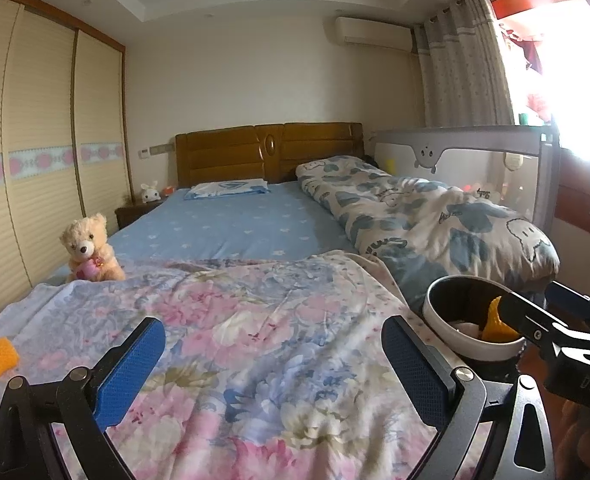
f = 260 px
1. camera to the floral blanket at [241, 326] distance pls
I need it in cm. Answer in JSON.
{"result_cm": 37.1}
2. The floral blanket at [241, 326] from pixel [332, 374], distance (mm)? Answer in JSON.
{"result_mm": 159}
